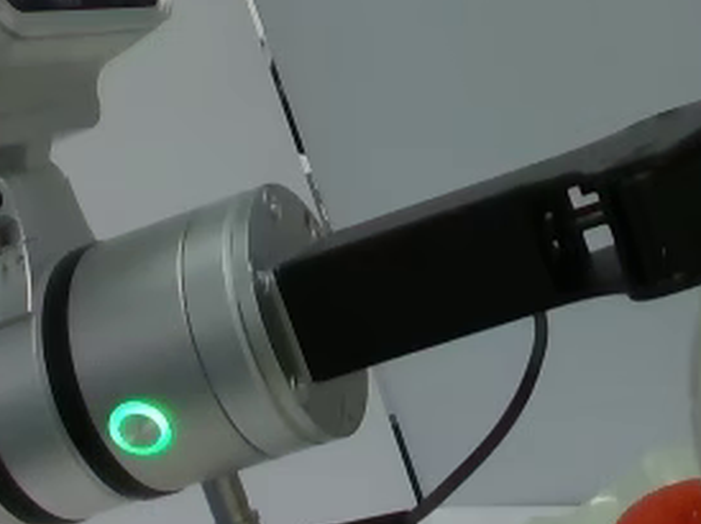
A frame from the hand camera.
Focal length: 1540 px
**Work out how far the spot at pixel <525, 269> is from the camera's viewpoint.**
~11.9 inches

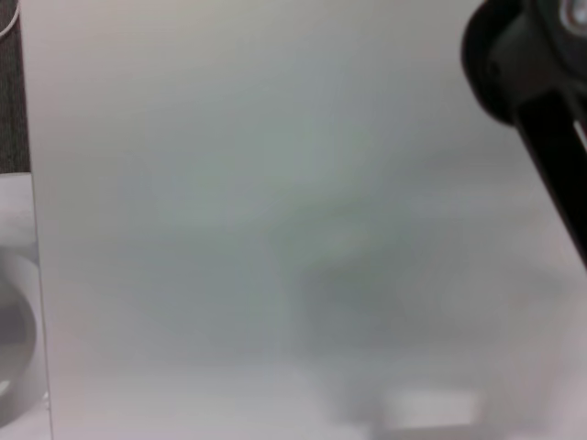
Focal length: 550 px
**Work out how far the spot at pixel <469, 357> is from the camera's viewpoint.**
~7.7 inches

